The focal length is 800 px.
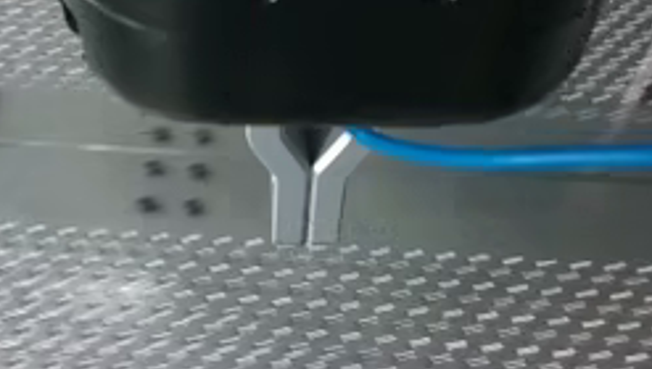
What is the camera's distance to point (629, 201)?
539 mm

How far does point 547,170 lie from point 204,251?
0.750ft

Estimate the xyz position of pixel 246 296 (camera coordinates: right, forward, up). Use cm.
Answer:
(-4.8, 48.0, -6.8)

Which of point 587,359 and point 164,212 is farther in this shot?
point 164,212

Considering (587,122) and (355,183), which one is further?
(587,122)

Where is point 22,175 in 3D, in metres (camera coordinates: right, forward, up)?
(-0.203, 0.522, 0.006)

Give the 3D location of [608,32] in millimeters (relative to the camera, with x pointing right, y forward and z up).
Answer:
(213, 634, 115)

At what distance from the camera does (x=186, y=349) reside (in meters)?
0.46

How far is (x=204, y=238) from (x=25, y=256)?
11.3 centimetres

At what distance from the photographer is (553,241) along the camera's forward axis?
0.52m

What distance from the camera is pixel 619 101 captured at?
59.2cm

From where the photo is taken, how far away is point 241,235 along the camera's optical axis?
50.5 cm

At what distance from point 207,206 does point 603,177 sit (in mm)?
261

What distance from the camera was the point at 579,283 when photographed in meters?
0.50

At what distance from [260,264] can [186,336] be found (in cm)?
6.5

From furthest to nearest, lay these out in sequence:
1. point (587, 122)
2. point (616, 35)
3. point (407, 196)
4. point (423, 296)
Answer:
point (616, 35)
point (587, 122)
point (407, 196)
point (423, 296)

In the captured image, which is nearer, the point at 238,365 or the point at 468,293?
the point at 238,365

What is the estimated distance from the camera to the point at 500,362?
466 millimetres

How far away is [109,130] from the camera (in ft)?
1.80

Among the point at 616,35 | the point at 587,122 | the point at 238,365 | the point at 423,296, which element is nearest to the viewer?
the point at 238,365

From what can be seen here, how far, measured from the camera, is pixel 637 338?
48.1 centimetres

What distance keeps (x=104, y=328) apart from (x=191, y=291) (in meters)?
0.06

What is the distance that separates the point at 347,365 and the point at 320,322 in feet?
0.10
